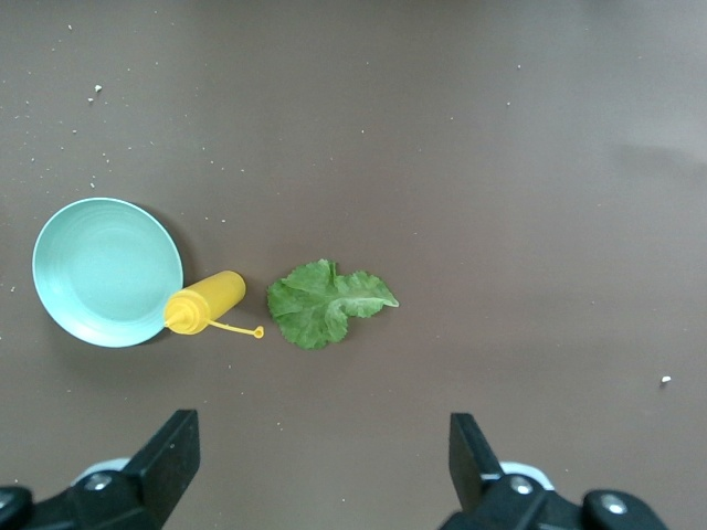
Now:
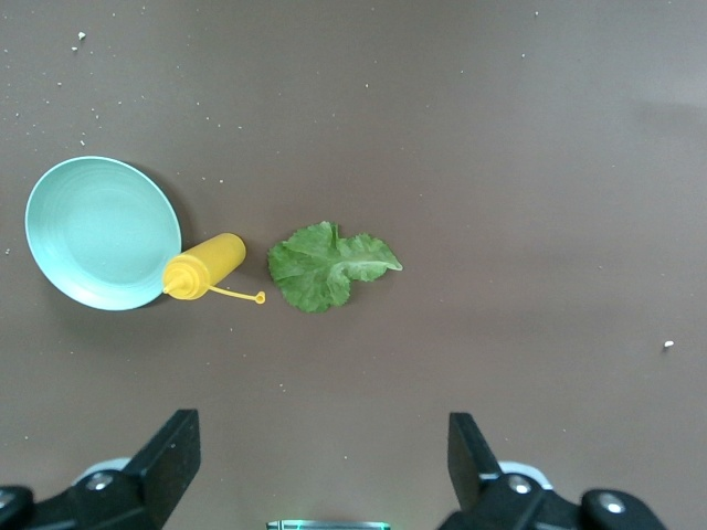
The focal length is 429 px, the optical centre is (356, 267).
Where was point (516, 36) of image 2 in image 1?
[501, 87]
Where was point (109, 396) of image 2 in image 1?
[105, 436]
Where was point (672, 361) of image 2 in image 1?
[670, 396]
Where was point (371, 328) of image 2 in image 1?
[369, 364]
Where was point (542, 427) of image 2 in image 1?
[544, 467]
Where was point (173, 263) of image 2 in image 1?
[175, 298]
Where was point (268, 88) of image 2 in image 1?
[270, 134]
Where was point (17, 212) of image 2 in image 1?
[25, 251]
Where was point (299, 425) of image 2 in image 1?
[297, 466]
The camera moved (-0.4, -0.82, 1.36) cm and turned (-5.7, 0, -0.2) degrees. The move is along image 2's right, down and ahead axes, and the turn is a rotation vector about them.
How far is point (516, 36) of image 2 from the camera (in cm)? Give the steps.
Match in image 1: (501, 87)
Lens distortion: small
With the camera's turn undone = (501, 87) rotated by (5.7, 0, 0.2) degrees = (509, 35)
Shift in x = 509 - 516 = -7 px, too small to triangulate
Depth by eye ~ 49.1 cm
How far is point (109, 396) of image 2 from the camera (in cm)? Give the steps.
Match in image 1: (105, 436)
Lens distortion: small
With the camera's turn undone = (105, 436) rotated by (5.7, 0, 0.2) degrees = (113, 388)
Shift in y = 388 - 396 = -8 px, too small to triangulate
Depth by eye ~ 62.4 cm
